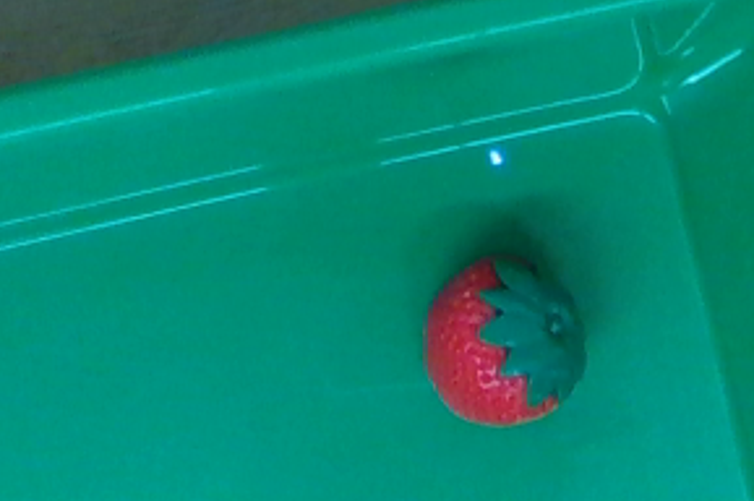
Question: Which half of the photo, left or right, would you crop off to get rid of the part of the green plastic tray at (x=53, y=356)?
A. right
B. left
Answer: B

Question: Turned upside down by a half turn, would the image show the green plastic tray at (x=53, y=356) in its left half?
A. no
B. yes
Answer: A

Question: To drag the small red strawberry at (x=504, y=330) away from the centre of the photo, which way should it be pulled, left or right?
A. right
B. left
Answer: A

